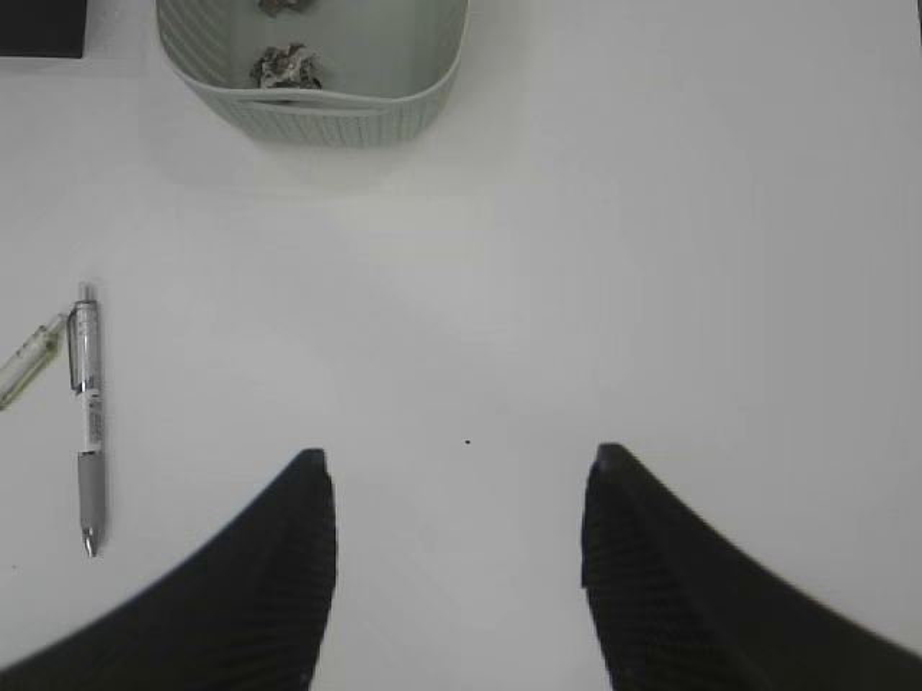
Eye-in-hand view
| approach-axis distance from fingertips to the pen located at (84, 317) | 0.27 m |
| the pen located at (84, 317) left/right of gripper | left |
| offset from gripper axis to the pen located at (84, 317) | left by 0.20 m / down by 0.09 m |
